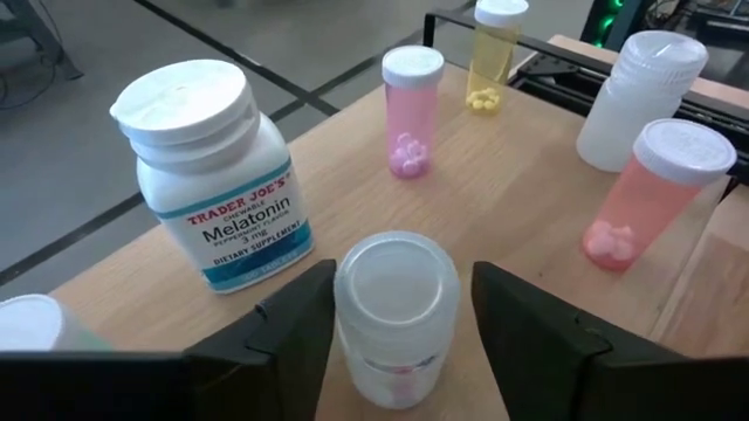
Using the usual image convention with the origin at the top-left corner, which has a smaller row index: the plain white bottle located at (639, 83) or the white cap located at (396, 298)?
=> The plain white bottle
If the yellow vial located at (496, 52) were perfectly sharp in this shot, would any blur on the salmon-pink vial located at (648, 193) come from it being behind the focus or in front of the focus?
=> In front of the focus
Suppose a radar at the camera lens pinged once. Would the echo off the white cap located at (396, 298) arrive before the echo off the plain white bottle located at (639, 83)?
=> Yes
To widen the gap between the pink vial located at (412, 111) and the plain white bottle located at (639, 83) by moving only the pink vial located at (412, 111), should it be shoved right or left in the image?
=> Left
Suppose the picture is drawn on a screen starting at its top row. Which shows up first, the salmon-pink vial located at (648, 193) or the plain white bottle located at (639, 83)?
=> The plain white bottle
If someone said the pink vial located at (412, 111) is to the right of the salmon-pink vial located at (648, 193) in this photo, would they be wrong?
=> Yes
